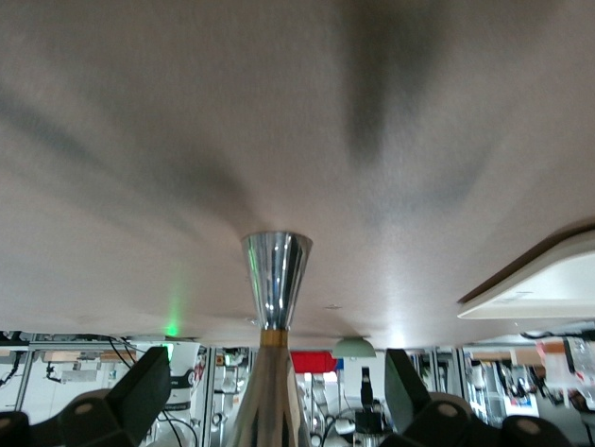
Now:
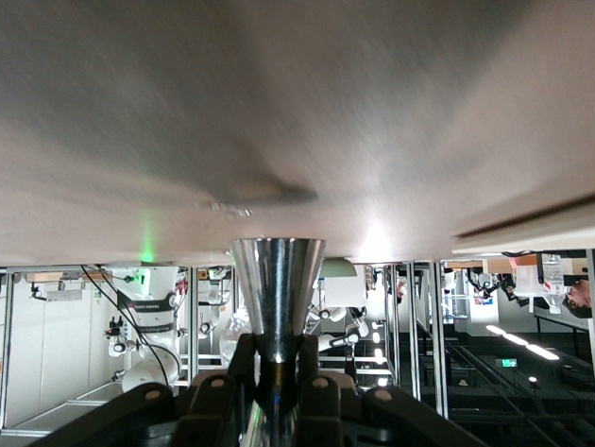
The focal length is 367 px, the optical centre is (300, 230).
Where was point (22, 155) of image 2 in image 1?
[168, 204]
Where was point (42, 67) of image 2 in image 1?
[216, 158]
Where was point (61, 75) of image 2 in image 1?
[222, 161]
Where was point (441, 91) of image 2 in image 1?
[392, 169]
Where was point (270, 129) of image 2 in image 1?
[308, 190]
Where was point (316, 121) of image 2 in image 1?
[332, 185]
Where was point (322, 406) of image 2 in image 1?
on the gripper
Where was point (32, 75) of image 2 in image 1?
[209, 161]
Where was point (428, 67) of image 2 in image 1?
[381, 158]
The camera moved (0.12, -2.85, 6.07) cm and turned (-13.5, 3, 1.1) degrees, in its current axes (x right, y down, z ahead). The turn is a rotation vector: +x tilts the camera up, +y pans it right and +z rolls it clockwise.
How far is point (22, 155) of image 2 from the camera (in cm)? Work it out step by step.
In image 1: (168, 204)
Lens distortion: small
With the camera's turn undone = (168, 204) rotated by (13.5, -3, -1.1) degrees = (138, 115)
Disparity in x = 138 - 22 = 116 px
Pixels from centre = 138 - 300 = -162 px
Depth = (focal length * move right - pixels from centre * move ahead) / disparity = (367 * 0.12 - (-162) * 6.07) / 116 = (44.04 - (-983.34)) / 116 = 1027.38 / 116 = 8.9 cm
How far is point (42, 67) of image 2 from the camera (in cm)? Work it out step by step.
In image 1: (216, 158)
Lens distortion: small
With the camera's turn undone = (216, 158) rotated by (13.5, -3, -1.1) degrees = (185, 62)
Disparity in x = 185 - 42 = 143 px
Pixels from centre = 185 - 300 = -115 px
Depth = (focal length * move right - pixels from centre * move ahead) / disparity = (367 * 0.12 - (-115) * 6.07) / 143 = (44.04 - (-698.05)) / 143 = 742.09 / 143 = 5.2 cm
